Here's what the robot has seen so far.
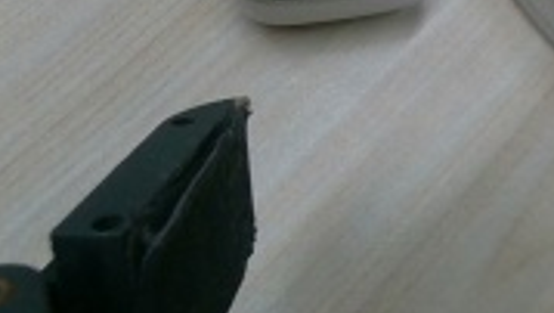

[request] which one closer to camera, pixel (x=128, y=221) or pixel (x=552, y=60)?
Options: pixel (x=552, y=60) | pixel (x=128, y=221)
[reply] pixel (x=128, y=221)
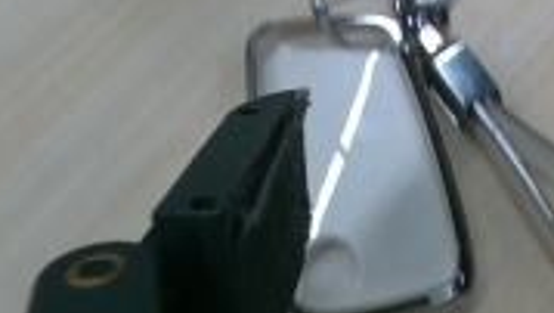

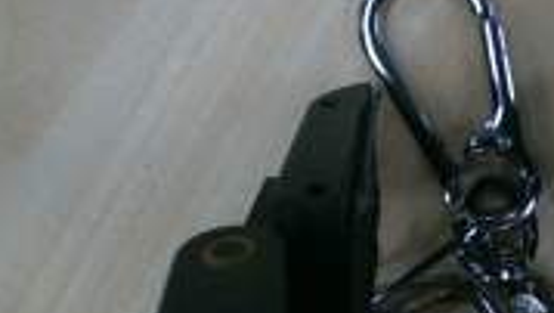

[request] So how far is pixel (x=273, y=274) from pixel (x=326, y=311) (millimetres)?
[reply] 10 millimeters
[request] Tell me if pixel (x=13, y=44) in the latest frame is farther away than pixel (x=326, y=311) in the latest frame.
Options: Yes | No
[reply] Yes
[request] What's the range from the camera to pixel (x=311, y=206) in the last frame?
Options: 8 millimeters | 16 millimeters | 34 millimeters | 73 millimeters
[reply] 73 millimeters
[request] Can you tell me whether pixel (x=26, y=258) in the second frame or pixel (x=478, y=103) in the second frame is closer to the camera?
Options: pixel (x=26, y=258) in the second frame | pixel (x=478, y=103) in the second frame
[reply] pixel (x=478, y=103) in the second frame
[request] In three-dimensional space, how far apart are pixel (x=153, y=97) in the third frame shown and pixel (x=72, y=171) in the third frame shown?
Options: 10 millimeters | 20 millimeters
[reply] 20 millimeters
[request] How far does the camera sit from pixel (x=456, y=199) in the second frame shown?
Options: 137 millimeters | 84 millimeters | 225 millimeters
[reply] 137 millimeters
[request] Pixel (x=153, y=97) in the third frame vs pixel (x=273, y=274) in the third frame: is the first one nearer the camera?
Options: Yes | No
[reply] No
